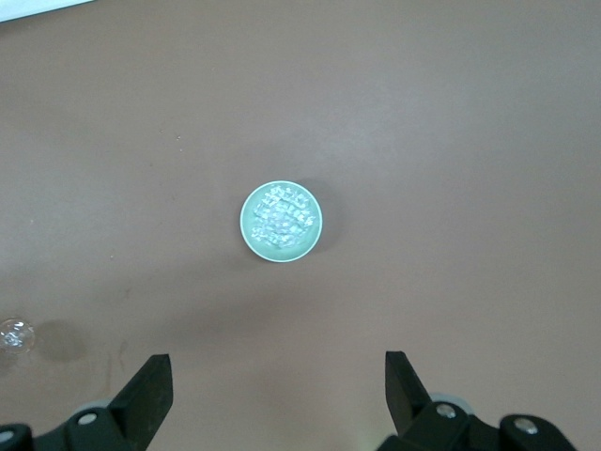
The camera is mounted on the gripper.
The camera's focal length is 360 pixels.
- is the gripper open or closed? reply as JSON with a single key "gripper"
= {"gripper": "open"}
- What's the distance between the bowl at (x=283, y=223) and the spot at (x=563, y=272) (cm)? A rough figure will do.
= 52
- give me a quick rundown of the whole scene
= A small round pale green dish holding a pile of clear, shiny pieces sits on a plain brownish-grey surface. Two black gripper fingers reach in from the bottom edge, and a clear round object is partly visible at the left edge. A bit of something pale and straight-edged shows in the top left corner.
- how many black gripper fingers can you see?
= There are two black gripper fingers in view.
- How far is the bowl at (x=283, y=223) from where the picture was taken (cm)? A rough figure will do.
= 62
